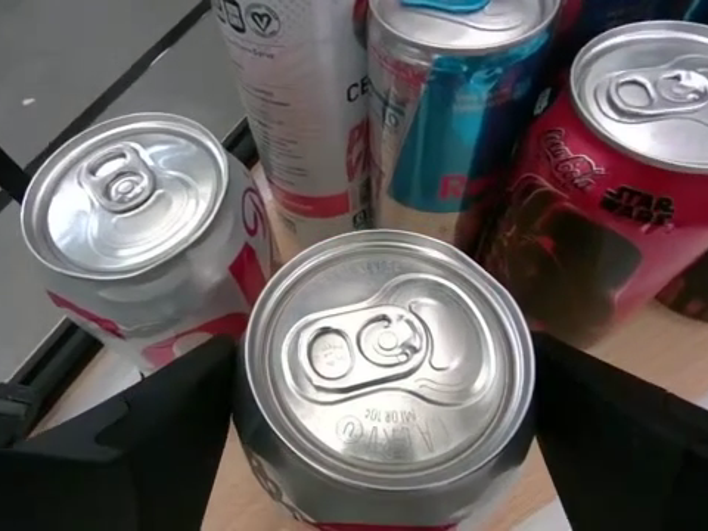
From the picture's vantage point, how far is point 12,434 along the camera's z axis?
0.238m

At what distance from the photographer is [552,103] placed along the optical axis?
140mm

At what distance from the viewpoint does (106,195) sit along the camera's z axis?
12.2 cm

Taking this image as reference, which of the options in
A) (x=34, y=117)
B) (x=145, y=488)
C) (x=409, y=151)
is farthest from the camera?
(x=34, y=117)

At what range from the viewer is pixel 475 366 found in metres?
0.088

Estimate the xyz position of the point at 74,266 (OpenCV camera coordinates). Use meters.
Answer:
(-0.070, 0.000, 0.114)

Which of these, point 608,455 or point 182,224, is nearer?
point 608,455

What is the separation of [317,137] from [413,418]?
12.7 centimetres

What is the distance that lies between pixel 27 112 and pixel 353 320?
198.2 cm

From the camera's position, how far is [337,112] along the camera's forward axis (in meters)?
0.174

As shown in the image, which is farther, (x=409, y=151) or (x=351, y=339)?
(x=409, y=151)

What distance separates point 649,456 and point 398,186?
0.127 m

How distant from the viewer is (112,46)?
176.9 centimetres

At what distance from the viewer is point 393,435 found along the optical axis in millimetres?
81

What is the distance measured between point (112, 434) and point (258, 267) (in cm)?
7.9

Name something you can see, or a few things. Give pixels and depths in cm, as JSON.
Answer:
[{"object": "red can", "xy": [646, 162], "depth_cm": 12.2}, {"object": "blue-and-silver can", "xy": [460, 102], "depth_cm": 13.7}, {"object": "white-and-red can", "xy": [387, 354], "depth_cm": 8.9}, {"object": "slim white can", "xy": [289, 102], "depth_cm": 16.7}]

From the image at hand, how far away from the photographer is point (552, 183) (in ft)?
0.457

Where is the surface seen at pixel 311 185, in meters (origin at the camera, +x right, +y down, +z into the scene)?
(-0.019, -0.035, 0.207)
